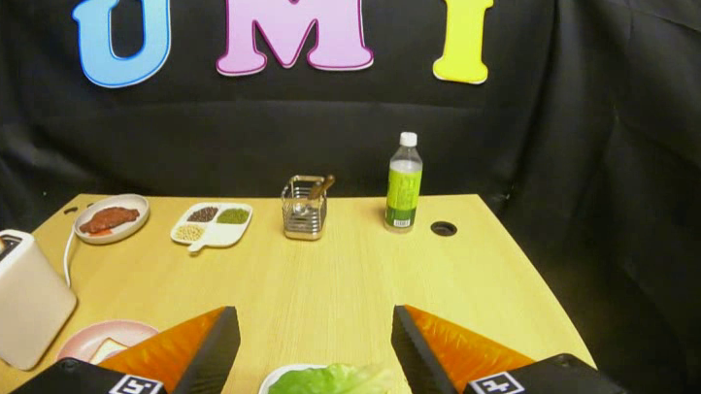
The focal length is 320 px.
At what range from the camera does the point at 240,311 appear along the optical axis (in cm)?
42.5

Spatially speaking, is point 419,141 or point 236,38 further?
point 419,141

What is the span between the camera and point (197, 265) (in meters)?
0.513

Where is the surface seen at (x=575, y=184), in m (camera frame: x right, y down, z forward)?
(0.668, -0.032, 0.771)

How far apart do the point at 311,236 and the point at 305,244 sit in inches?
0.84

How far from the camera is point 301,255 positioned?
55.8cm

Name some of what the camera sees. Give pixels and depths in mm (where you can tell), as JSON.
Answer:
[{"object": "metal holder", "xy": [305, 208], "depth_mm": 578}, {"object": "green-labelled bottle", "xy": [404, 184], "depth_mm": 570}, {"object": "pink plate", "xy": [95, 336], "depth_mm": 294}, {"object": "table", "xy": [314, 278], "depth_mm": 504}, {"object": "white toaster", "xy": [13, 297]}]

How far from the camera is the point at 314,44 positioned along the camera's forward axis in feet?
2.099

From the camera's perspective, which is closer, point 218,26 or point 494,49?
point 218,26

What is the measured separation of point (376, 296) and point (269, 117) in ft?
1.699

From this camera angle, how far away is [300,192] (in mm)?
653

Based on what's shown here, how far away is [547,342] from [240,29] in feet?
2.947

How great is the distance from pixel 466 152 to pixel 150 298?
0.848 meters

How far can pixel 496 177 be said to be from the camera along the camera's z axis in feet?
3.041

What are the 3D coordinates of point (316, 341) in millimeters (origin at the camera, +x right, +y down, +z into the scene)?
(-42, 222, 385)

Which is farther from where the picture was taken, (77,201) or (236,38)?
(77,201)

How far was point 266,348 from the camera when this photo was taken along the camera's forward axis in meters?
0.367

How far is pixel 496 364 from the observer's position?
87 mm
